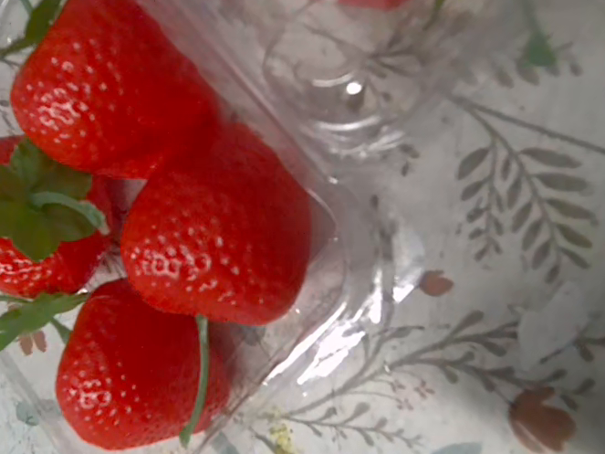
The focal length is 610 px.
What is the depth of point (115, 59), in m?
0.127
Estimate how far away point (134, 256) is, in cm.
13.1
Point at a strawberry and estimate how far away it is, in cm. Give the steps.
Location: (217, 234)
Edges: (144, 298), (301, 188)
Span in the image = sqrt((301 - 144)**2 + (298 - 188)**2) = 192 px
Real span ~ 4.0 cm
Depth = focal length * real span / span in the image = 610 * 4.0 / 192 = 12.7 cm
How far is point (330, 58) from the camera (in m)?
0.131
